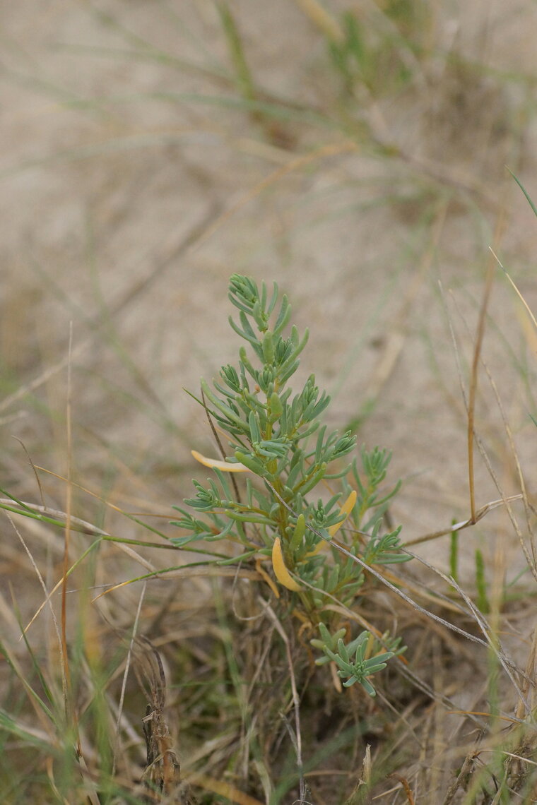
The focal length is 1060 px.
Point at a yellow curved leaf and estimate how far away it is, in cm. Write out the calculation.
Position in the image: (219, 464)
Opposite edges: (191, 452), (249, 472)
Apparent size = √((249 - 191)² + (472 - 452)²) = 61 px
Actual size ≈ 2.6 cm
Distance = focal length × actual size / apparent size = 1060 × 2.6 / 61 = 45.2 cm
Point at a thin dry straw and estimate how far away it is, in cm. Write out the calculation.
Position in the image: (398, 591)
Opposite edges: (265, 482), (521, 695)
Apparent size = √((521 - 265)² + (695 - 482)²) = 333 px
Actual size ≈ 13.9 cm
Distance = focal length × actual size / apparent size = 1060 × 13.9 / 333 = 44.2 cm
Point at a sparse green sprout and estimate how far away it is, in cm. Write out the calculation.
Position in the image: (290, 483)
Opposite edges: (232, 277), (371, 692)
Apparent size = √((371 - 232)² + (692 - 277)²) = 438 px
Actual size ≈ 18.5 cm
Distance = focal length × actual size / apparent size = 1060 × 18.5 / 438 = 44.8 cm
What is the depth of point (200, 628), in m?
0.58
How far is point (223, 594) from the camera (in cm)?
57.5
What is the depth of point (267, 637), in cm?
51.2
